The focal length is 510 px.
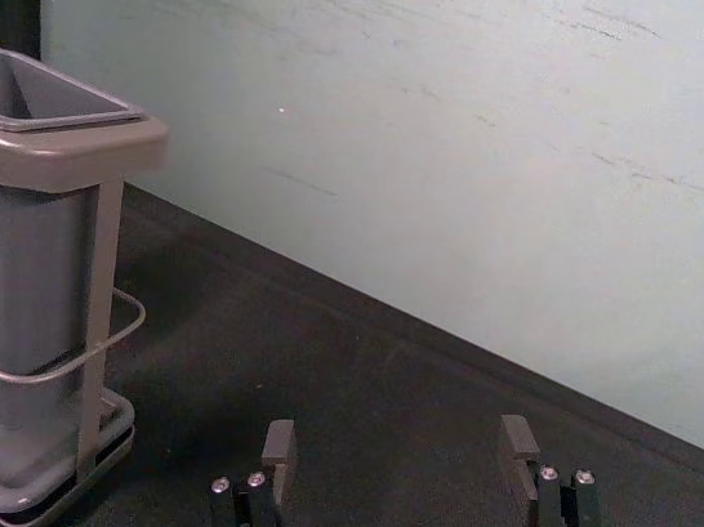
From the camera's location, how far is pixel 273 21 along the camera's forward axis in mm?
670

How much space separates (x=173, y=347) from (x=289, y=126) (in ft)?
1.56

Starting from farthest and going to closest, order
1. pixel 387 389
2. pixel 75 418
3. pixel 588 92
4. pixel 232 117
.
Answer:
pixel 232 117
pixel 588 92
pixel 387 389
pixel 75 418

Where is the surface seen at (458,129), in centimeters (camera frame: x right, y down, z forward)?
(13.7, -17.3, 64.7)

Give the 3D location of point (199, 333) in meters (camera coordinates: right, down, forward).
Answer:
(-0.100, 0.045, 0.335)

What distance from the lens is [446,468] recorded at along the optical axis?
0.982ft

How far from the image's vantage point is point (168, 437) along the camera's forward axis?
10.36 inches

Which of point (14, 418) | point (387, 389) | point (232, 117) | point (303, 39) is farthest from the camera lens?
point (232, 117)

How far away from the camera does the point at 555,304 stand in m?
0.69

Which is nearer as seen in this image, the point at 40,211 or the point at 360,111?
the point at 40,211

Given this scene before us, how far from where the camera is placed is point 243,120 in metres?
0.74

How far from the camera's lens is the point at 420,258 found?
73.2 centimetres

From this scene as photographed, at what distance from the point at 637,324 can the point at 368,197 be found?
40.0 cm

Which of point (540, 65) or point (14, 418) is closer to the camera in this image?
point (14, 418)

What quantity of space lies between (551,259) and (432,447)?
43.6cm

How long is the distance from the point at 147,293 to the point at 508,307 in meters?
0.51

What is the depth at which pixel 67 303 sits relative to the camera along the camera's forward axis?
179 millimetres

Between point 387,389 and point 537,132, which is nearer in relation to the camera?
point 387,389

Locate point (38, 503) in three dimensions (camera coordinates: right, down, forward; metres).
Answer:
(-0.121, 0.093, 0.200)

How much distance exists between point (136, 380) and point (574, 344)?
0.60 metres

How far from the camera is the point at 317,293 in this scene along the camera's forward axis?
41.6cm

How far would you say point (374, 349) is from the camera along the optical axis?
37.2 centimetres

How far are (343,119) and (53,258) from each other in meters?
0.57
